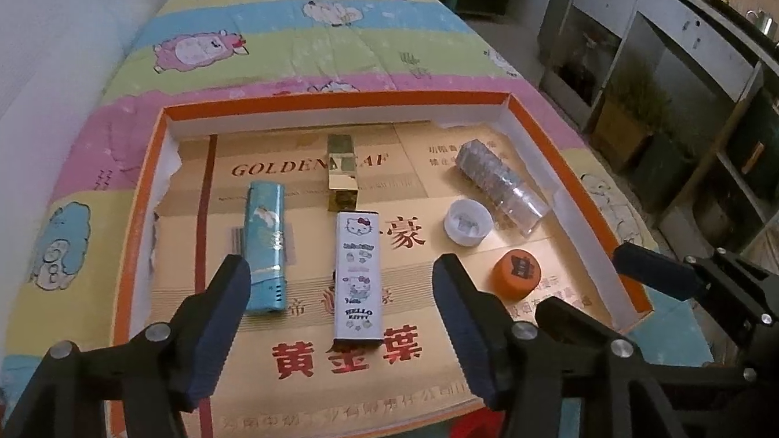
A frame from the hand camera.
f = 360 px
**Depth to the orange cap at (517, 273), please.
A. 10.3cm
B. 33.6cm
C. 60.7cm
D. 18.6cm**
D

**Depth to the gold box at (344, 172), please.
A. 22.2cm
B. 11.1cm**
A

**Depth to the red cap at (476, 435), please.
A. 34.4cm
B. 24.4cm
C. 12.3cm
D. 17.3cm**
C

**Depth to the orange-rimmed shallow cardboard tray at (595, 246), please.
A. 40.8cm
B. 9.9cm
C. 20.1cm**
C

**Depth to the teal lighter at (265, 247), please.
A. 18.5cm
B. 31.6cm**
A

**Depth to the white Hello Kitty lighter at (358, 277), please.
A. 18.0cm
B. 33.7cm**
A

